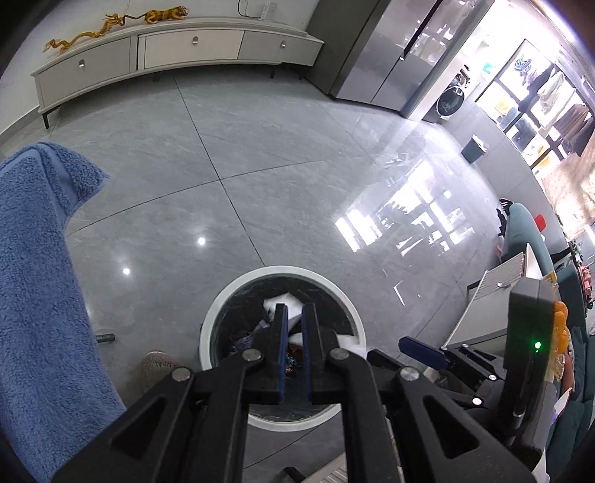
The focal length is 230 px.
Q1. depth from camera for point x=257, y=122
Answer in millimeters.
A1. About 906 mm from the camera.

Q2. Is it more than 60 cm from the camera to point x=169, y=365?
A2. No.

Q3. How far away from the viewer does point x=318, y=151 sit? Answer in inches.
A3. Point x=318, y=151 sits about 37.0 in away.

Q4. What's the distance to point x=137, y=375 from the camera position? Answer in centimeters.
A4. 37.0 cm from the camera.

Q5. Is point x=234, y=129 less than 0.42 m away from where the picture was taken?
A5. No.

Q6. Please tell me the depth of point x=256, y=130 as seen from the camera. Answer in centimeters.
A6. 87.2 cm from the camera.

